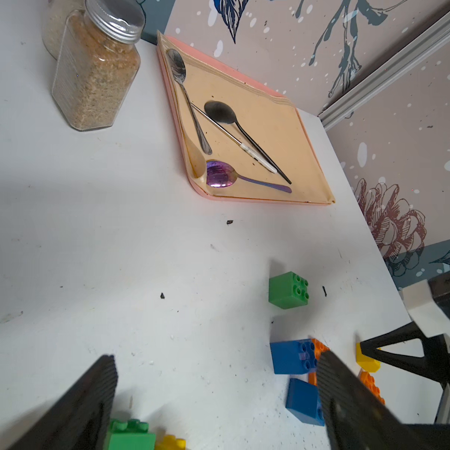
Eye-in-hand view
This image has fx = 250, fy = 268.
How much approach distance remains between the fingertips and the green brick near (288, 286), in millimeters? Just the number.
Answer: 188
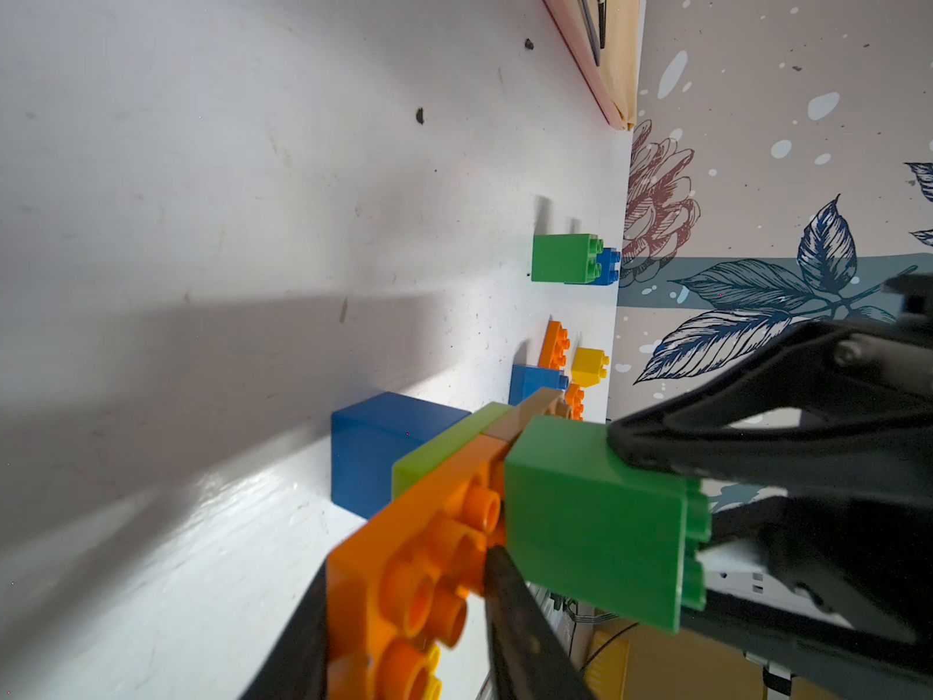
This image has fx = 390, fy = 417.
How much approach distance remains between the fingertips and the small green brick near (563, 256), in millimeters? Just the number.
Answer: 211
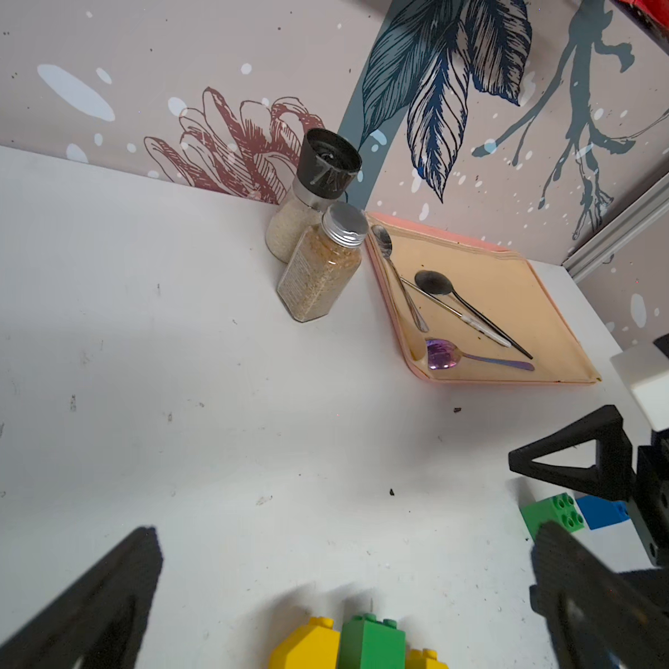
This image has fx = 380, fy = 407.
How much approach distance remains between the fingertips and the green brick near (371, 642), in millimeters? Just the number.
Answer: 63
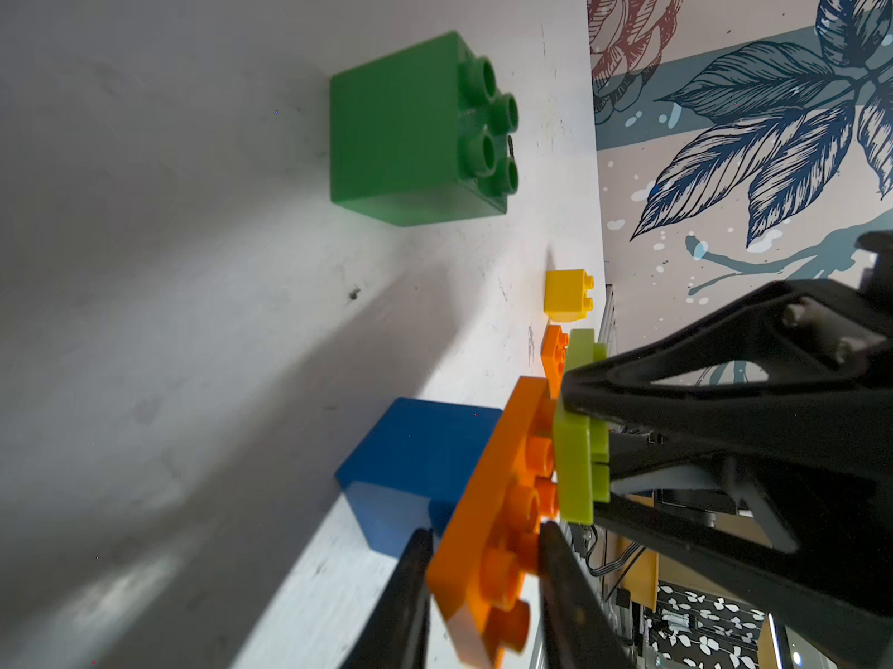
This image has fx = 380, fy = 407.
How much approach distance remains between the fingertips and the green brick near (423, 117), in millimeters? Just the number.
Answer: 36
